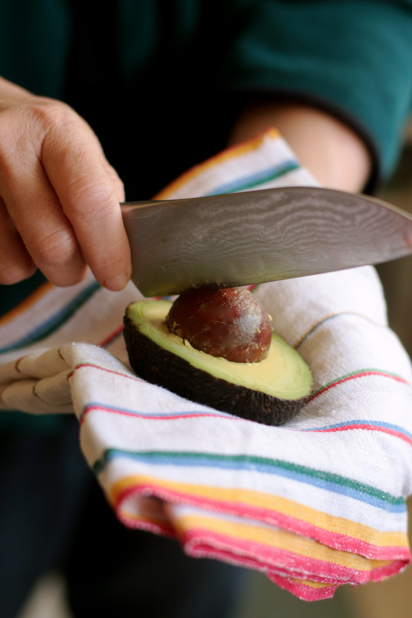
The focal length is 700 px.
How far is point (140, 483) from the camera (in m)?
0.242
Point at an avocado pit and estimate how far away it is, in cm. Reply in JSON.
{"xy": [222, 323], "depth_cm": 32.2}
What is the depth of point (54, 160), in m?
0.316
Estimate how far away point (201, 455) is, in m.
0.260
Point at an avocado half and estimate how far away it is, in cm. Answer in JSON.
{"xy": [217, 374], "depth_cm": 30.5}
